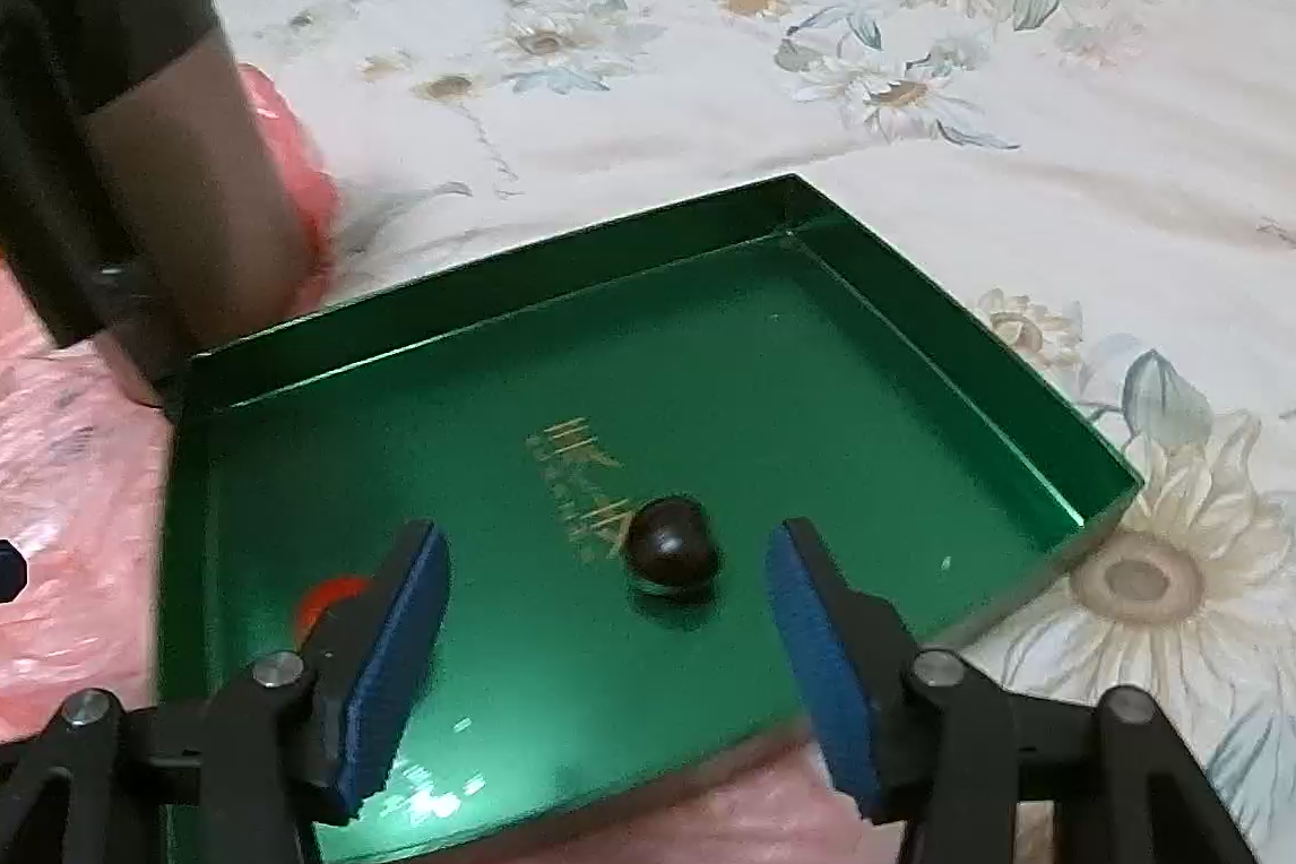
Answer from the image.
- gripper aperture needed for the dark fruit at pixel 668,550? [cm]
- To fit around the dark fruit at pixel 668,550, the fingers should spread 2.7 cm.
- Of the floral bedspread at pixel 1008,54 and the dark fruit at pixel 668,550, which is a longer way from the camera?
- In this photo, of the floral bedspread and the dark fruit at pixel 668,550, the more distant one is the floral bedspread.
